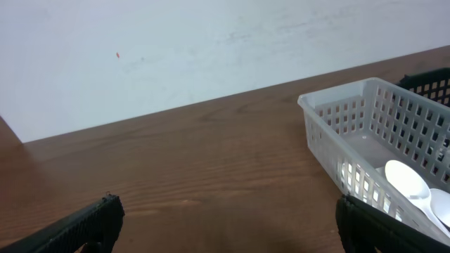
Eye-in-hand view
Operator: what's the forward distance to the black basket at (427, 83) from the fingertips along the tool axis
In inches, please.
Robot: 10.1 inches
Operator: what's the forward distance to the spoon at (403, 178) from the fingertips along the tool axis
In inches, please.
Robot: 5.8 inches
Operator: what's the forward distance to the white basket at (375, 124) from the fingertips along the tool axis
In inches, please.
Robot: 9.7 inches
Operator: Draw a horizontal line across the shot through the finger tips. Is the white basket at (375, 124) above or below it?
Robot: above
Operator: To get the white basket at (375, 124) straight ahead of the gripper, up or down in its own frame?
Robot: down
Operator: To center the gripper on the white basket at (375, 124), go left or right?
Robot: right
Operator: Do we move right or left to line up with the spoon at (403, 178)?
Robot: right
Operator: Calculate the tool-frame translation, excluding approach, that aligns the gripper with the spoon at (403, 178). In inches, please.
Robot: right 8.4 inches; down 4.1 inches
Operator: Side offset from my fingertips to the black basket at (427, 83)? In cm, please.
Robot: right 29.5 centimeters
